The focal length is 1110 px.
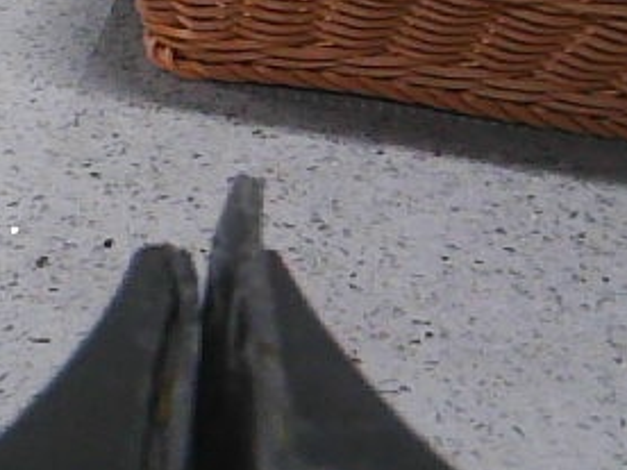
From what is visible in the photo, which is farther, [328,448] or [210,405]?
[210,405]

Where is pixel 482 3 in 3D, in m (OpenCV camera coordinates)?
(0.042, -0.057, 0.277)

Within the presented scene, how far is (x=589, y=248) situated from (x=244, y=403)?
0.204 metres

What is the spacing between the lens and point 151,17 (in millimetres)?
302

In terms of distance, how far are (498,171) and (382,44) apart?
0.046m

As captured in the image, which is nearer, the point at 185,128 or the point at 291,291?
the point at 291,291

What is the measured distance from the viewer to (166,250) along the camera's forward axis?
117 mm

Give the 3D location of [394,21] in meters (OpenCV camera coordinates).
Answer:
(0.021, -0.055, 0.288)

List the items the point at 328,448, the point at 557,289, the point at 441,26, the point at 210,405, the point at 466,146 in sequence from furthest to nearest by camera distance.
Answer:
the point at 466,146
the point at 441,26
the point at 557,289
the point at 210,405
the point at 328,448

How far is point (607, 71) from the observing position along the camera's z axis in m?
0.299

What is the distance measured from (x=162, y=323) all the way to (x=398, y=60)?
213mm

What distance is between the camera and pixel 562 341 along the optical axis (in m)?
0.248

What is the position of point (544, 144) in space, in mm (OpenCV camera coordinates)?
(65, -26, 322)

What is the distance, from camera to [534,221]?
0.941ft

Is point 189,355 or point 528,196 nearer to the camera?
point 189,355

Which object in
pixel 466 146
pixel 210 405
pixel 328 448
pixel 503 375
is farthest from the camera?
pixel 466 146

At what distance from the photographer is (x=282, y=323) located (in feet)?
0.322

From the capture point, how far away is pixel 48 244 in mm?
243

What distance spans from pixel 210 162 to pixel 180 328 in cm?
17.8

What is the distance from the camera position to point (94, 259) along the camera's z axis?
24.1cm

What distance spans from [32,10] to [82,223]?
0.368ft

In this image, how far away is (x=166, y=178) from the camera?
272 mm
